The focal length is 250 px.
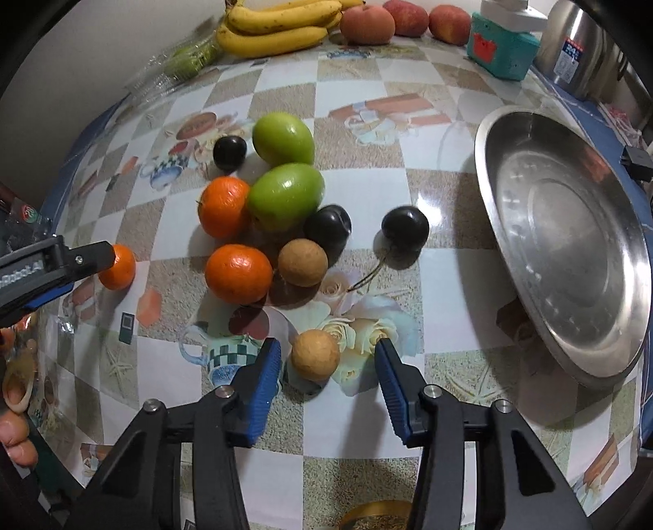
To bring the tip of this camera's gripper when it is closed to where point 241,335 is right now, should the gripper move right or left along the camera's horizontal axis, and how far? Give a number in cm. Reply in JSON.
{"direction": "left", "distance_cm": 5.1}

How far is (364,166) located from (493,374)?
0.532 feet

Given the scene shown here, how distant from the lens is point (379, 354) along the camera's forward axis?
0.355ft

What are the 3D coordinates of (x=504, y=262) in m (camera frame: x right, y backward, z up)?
(0.091, -0.103, 0.009)

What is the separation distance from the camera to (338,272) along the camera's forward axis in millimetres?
147

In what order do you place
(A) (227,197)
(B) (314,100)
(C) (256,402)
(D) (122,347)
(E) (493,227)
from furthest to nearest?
(B) (314,100) > (D) (122,347) > (A) (227,197) > (E) (493,227) > (C) (256,402)

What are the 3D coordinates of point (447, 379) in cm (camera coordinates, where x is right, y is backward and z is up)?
(6.9, -12.1, -5.6)

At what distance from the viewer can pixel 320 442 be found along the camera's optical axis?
0.121 meters

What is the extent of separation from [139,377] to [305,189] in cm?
18.3

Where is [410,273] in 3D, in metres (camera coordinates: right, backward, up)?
(0.050, -0.140, 0.004)

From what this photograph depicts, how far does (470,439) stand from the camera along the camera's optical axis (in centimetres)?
6.2

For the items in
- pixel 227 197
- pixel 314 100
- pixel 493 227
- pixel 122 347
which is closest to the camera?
pixel 493 227

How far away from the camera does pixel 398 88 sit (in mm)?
182

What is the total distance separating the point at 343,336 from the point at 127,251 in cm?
17.9

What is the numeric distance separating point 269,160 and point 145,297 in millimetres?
141

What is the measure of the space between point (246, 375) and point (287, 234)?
0.094m

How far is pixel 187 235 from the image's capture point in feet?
0.556

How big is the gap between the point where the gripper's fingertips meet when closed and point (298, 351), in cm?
1.9

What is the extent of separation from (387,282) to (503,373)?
9.4 cm

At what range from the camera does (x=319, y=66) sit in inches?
8.10

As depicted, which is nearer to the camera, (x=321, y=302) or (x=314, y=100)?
(x=321, y=302)

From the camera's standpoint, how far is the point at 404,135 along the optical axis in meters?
0.166

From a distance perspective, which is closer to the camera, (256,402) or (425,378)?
(256,402)

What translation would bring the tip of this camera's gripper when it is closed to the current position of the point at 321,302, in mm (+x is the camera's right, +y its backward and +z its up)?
(-3, -14, 24)

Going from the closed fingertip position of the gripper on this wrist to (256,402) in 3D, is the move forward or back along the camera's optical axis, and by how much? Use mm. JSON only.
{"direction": "back", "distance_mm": 54}

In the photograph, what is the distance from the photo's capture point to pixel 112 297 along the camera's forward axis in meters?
0.167

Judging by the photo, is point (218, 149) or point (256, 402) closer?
point (256, 402)
